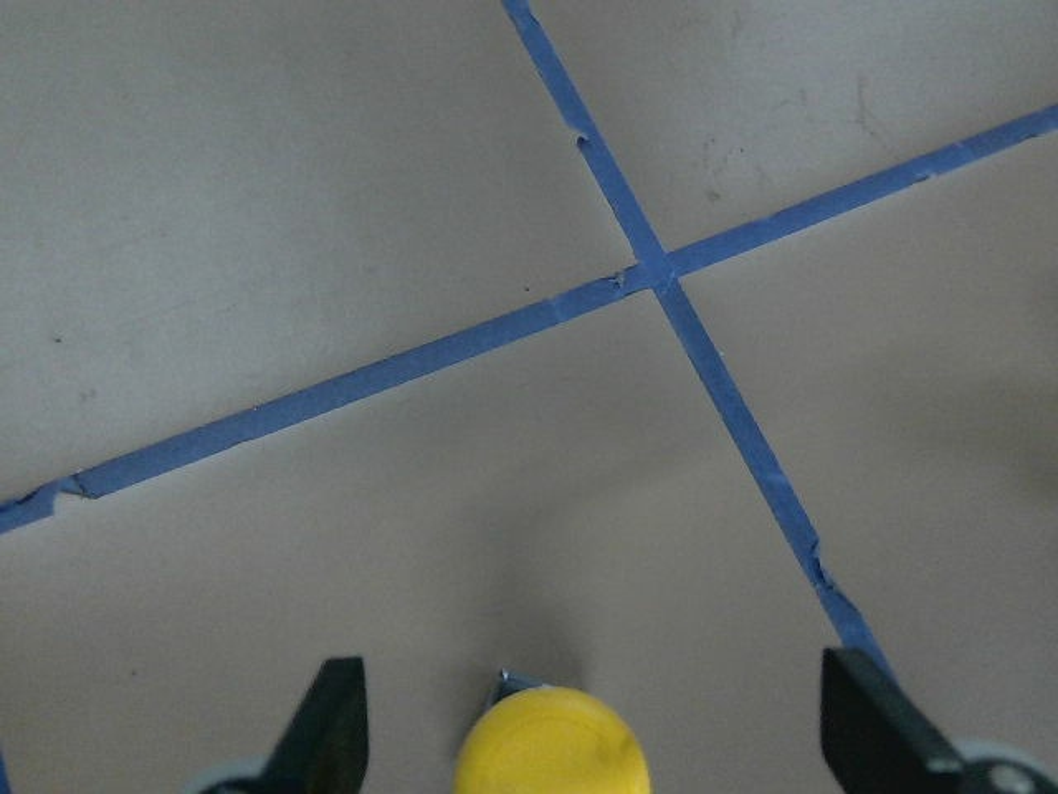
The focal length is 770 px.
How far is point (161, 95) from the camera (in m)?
0.278
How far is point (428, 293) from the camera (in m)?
0.261
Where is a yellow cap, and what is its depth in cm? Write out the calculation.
Pixel: (552, 740)
Endpoints: (467, 740), (635, 740)
Size in the image = 635 - 467 = 168 px
Actual size: about 3.3 cm
Distance from the camera = focal length * actual size / size in the image = 770 * 3.3 / 168 = 15.1 cm
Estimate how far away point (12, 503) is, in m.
0.230
